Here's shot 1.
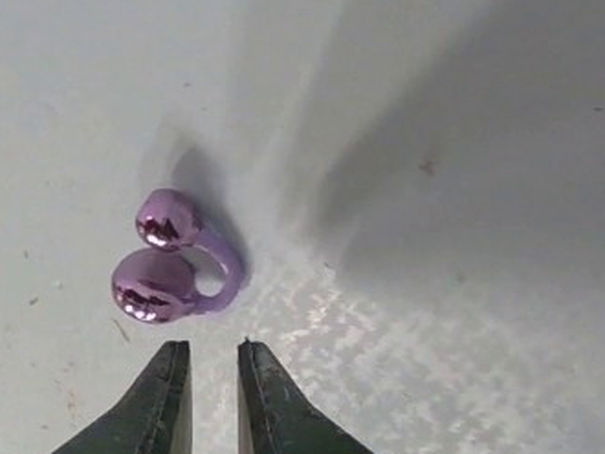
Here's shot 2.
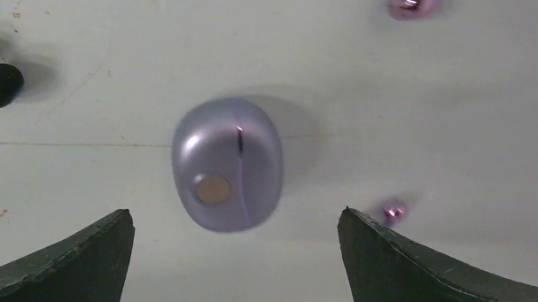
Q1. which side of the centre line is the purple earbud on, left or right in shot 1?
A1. Left.

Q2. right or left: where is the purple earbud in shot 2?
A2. Right.

